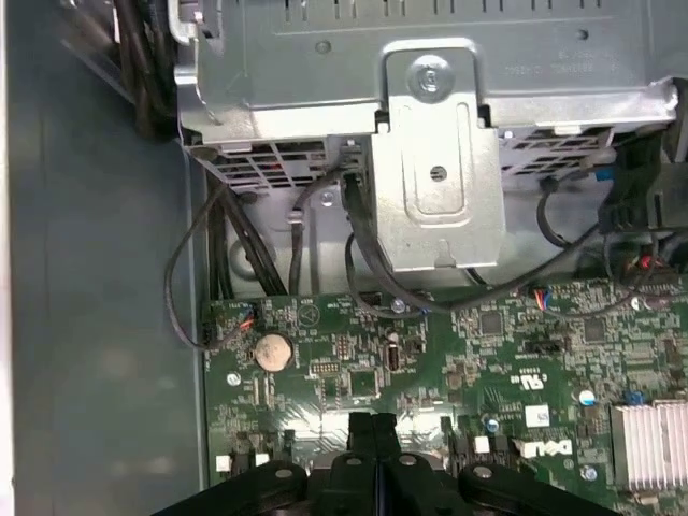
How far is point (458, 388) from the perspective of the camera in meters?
0.238

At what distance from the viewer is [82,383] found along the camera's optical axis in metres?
0.124

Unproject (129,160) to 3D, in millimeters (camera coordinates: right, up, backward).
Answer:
(-85, 41, -170)

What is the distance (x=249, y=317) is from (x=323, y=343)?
0.045 m

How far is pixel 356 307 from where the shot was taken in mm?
240

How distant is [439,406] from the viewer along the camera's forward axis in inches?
9.34

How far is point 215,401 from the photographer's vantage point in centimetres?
23.8

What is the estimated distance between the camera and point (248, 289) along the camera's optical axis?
25.7cm

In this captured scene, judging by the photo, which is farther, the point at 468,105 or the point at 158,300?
the point at 158,300

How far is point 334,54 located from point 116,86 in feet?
0.277

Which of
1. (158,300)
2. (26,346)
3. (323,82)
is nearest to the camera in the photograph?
(26,346)

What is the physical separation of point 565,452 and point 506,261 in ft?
0.364

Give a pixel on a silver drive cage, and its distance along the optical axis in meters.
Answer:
[442, 162], 0.160 meters

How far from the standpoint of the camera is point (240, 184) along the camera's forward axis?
23.5 cm

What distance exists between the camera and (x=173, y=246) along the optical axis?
21.1 centimetres

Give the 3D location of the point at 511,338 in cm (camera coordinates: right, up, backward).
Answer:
(9.5, -4.2, -23.9)

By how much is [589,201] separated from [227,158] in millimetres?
212

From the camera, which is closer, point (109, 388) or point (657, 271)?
point (109, 388)
